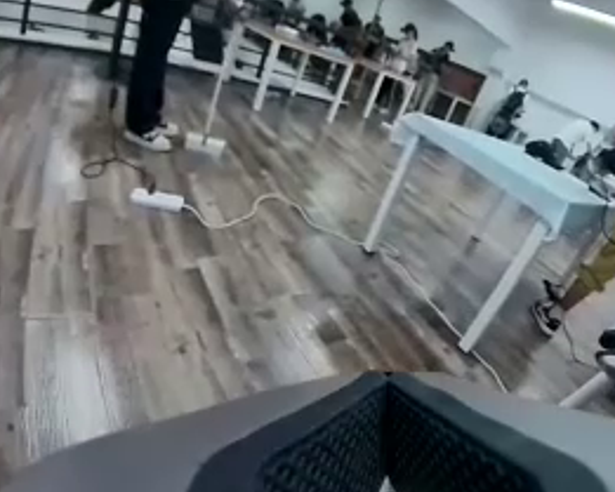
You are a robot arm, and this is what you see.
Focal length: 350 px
1. How far does the camera sit from pixel (196, 335)? I need it in m. Reply in plain English.
About 1.14 metres.
2. the camera and pixel (538, 196) more than 2 metres apart? True or false?
False.
3. Could you tell me how far apart pixel (90, 201) and pixel (583, 208) really are? I need it in m. Reply in plain English.
Looks like 1.99 metres.
4. Distance from camera to pixel (580, 85) minus distance to pixel (583, 208): what is it? I need it in m. Reply in plain English.
3.27 metres behind.
